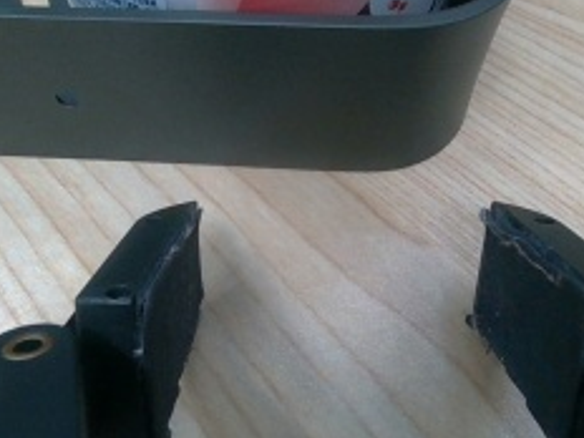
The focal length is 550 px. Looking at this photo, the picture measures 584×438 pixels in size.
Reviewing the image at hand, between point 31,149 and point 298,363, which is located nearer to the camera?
point 298,363

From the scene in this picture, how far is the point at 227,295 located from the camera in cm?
11.0

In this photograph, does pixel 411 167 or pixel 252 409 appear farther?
pixel 411 167

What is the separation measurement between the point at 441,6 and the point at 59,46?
3.02 inches

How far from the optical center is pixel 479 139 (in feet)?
0.425

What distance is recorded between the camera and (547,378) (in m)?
0.072

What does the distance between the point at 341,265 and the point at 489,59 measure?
0.072 m

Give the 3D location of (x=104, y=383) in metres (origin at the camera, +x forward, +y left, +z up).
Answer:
(0.066, 0.023, -0.020)

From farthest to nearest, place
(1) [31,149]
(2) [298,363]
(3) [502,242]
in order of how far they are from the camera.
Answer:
1. (1) [31,149]
2. (2) [298,363]
3. (3) [502,242]

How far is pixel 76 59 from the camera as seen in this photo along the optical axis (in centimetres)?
9.9

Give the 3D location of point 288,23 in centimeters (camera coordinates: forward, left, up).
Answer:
(9.0, 0.1, 3.2)

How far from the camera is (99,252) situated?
11.5cm

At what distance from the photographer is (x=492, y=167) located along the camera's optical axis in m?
0.126

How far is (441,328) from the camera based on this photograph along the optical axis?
4.19 inches

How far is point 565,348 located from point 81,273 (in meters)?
0.089

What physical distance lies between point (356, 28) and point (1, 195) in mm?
86

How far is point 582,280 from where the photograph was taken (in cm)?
6.7

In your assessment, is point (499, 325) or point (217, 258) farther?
point (217, 258)

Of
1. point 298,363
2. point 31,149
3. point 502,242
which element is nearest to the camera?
point 502,242

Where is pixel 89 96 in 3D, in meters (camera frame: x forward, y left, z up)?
(0.108, 0.040, 0.024)

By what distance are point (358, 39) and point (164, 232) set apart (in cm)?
4.5

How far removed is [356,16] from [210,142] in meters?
0.043

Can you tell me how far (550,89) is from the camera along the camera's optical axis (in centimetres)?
13.7
